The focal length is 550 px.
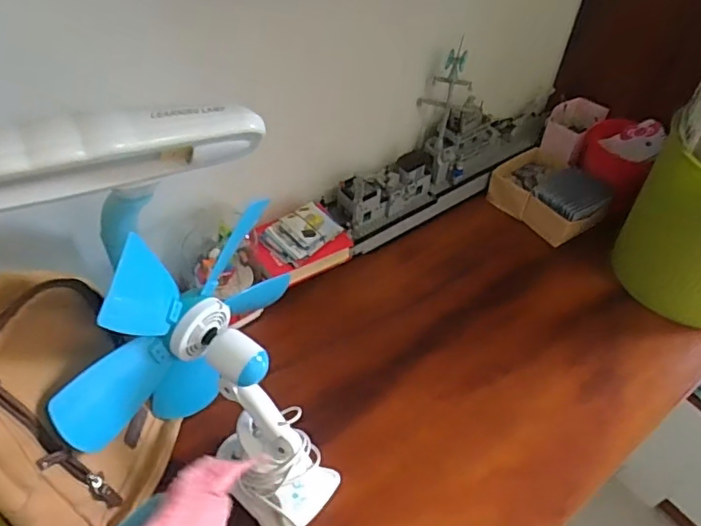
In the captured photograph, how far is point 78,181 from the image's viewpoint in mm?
436

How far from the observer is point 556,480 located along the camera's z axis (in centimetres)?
64.9

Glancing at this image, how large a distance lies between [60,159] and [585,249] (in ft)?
2.701

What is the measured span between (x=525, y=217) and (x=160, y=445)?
2.262ft

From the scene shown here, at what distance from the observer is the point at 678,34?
88.9cm

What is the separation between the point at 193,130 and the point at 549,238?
69.6 cm

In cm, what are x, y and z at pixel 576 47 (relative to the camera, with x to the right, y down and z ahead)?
(43.9, -41.9, 106.3)

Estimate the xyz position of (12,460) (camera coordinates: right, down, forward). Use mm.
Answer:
(-282, 165, 456)

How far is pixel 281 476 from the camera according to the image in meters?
0.588

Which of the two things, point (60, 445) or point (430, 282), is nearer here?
point (60, 445)

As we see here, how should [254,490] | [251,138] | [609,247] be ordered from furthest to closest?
[609,247] > [254,490] > [251,138]

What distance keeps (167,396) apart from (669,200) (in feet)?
2.471

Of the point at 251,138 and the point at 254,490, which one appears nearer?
the point at 251,138

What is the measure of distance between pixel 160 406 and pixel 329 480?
0.217 meters

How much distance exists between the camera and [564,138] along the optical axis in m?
1.013

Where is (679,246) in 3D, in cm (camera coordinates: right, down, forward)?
(49.2, -2.4, 81.5)

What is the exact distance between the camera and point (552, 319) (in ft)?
2.668

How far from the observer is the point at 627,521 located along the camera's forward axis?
58.18 inches

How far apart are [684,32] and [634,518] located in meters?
1.223

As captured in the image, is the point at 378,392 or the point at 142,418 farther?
the point at 378,392

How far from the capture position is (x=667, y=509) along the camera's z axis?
1.372 meters

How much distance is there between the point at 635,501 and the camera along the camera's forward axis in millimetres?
1444

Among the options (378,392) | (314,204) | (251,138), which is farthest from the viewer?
(314,204)
